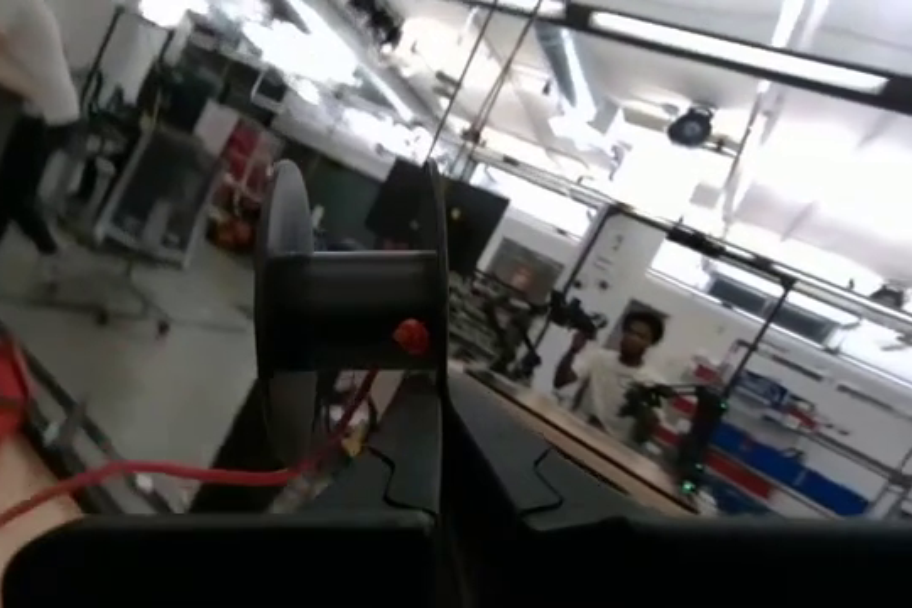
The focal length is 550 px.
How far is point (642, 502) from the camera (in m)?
1.885
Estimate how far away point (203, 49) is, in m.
4.816
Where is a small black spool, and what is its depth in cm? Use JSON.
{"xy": [335, 296], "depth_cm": 12.1}
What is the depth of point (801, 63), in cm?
191.3
